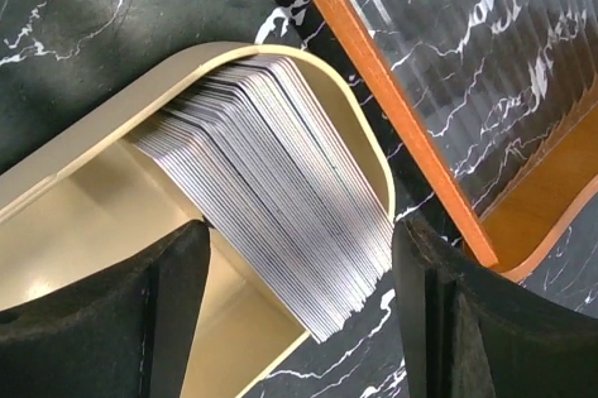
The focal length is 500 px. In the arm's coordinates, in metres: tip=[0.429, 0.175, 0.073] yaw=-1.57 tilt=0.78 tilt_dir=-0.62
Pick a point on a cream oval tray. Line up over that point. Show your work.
Cream oval tray: at (77, 207)
Spot straight below the gripper: (300, 227)
Gap right in the picture ≈ -0.055 m
Gap up in the picture ≈ -0.001 m
Picture right, in the arm's axes = (cos(yaw), sin(yaw)) = (cos(-1.57), sin(-1.57)) = (0.001, -1.000)
Picture up, in the arm's axes = (-sin(yaw), cos(yaw)) = (1.000, 0.001)
Move = gap right × picture right + gap up × picture up = -0.055 × (0.001, -1.000) + (-0.001) × (1.000, 0.001) = (-0.001, 0.055) m
Target = tip + move = (0.429, 0.175) + (-0.001, 0.055) = (0.428, 0.230) m
Distance to move = √((-0.001)² + 0.055²) = 0.055 m
Already lined up (within 0.02 m)? 0.055 ≥ 0.02, so no
